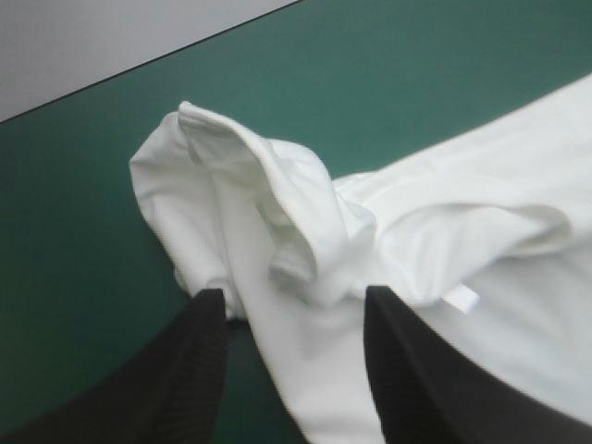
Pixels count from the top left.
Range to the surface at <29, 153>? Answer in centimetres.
30.5 centimetres
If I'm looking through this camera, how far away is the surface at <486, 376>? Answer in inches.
3.0 inches
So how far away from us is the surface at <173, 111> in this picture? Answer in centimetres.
32.0 centimetres
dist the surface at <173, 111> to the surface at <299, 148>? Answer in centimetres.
10.0 centimetres
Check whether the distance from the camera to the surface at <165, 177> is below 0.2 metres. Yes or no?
no
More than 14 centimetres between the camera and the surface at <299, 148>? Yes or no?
yes
